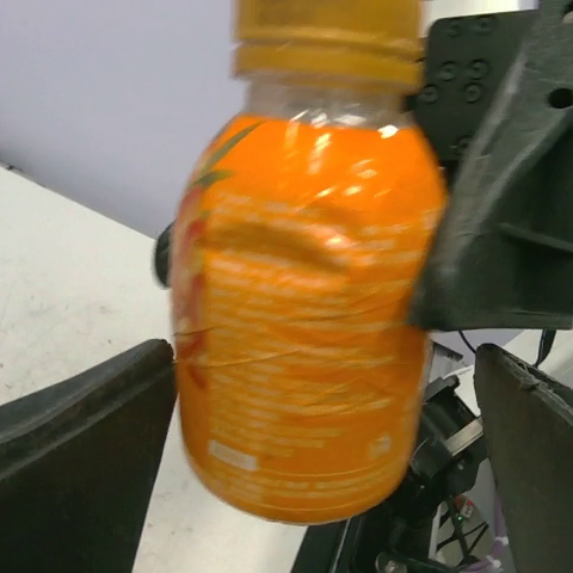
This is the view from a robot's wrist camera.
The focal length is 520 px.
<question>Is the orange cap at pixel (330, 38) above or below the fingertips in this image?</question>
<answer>above</answer>
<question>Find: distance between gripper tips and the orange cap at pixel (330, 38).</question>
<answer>8.4 cm</answer>
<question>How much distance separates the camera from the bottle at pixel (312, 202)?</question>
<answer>9.6 cm</answer>
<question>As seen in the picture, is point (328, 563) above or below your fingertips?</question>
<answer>below</answer>
